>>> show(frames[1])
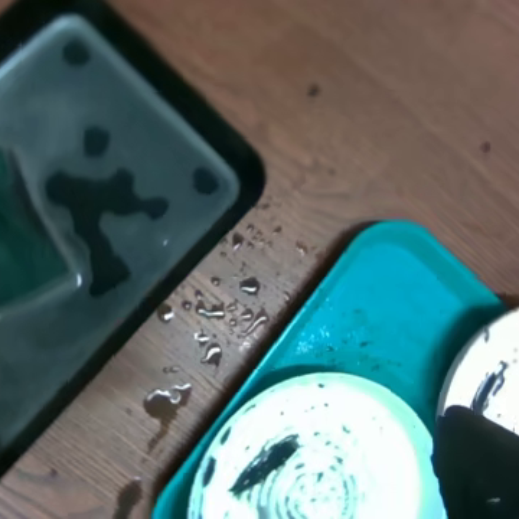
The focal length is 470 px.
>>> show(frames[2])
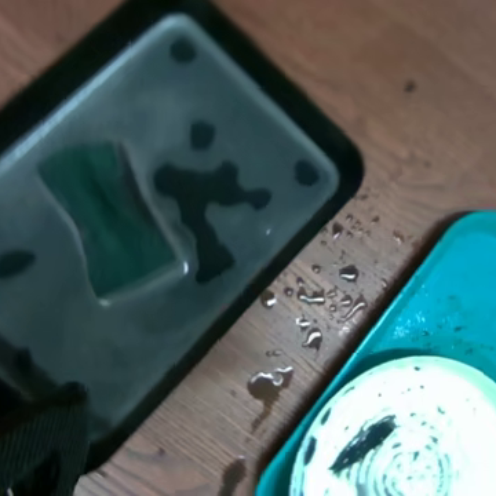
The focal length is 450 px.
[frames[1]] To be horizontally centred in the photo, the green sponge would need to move right.
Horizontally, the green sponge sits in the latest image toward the left.
